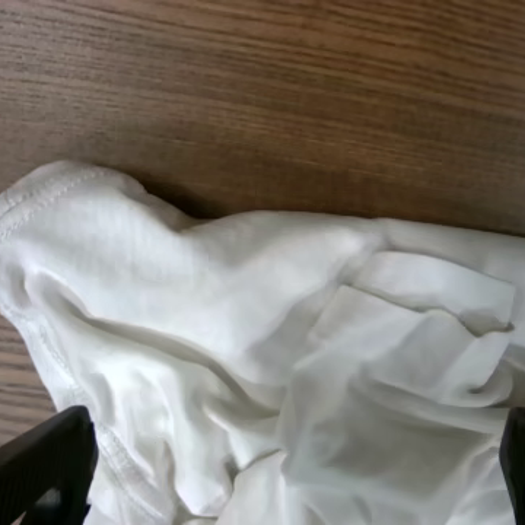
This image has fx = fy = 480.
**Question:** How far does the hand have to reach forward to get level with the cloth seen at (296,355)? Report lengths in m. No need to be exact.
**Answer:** Estimated 0.08 m.

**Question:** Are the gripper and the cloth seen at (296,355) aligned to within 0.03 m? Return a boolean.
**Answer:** false

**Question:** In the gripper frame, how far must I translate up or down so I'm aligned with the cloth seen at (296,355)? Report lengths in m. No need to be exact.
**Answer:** It's 0.04 m down in the gripper's frame.

